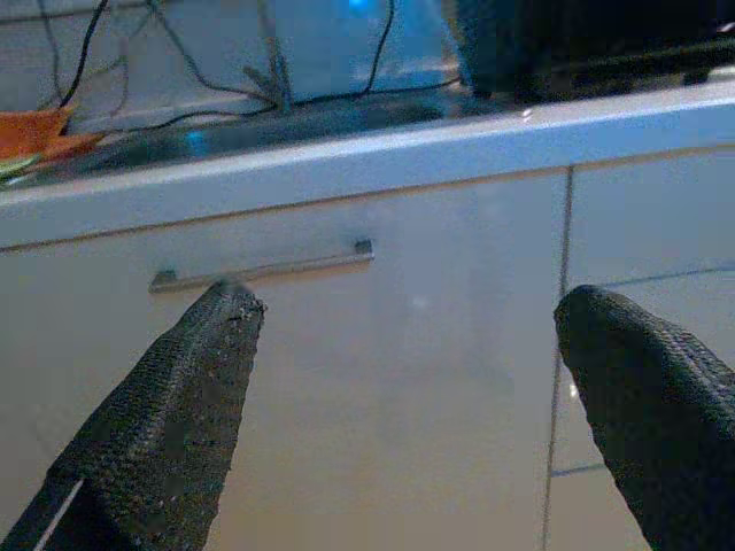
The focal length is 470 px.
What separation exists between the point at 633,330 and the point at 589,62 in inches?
19.68

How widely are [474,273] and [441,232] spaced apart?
0.183 ft

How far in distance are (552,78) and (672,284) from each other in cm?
24.3

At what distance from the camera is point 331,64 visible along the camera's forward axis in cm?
82.5

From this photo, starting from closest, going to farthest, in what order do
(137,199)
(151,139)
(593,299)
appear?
(593,299)
(137,199)
(151,139)

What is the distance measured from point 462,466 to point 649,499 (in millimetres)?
516

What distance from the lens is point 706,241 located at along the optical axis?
0.444 metres

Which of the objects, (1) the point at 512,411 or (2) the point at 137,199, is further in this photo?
(1) the point at 512,411

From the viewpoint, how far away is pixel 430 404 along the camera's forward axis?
1.645 ft

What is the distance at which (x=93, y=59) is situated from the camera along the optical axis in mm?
782

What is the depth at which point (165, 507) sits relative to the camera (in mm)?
63

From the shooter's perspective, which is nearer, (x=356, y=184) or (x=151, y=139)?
(x=356, y=184)

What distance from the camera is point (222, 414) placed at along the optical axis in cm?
8.0

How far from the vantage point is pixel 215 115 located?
2.741 feet

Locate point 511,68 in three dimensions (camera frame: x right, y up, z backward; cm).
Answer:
(16.3, 23.8, -52.9)

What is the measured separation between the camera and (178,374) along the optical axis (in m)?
0.069

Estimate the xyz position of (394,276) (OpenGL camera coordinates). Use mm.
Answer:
(23, 0, -429)

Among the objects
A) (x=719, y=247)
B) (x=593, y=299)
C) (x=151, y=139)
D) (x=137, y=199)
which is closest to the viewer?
(x=593, y=299)

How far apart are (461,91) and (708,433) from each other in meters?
0.749

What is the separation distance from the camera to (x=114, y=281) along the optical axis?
0.407 m

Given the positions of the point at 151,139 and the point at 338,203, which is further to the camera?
the point at 151,139

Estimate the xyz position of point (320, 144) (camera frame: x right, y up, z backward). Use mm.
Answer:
(-43, 118, -414)

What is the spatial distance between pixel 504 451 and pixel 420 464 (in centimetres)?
9.9
